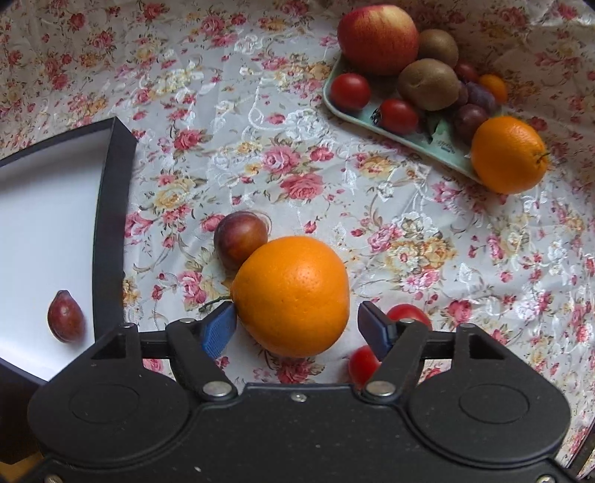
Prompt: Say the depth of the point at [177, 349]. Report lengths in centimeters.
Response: 7.7 cm

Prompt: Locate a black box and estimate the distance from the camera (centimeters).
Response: [111, 223], 16.6 cm

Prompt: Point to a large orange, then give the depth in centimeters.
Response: [293, 297], 12.7 cm

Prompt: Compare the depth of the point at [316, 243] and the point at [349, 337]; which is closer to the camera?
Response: The point at [316, 243]

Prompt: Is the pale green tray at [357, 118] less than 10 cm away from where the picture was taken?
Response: Nope

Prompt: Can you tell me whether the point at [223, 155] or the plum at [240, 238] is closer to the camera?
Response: The plum at [240, 238]

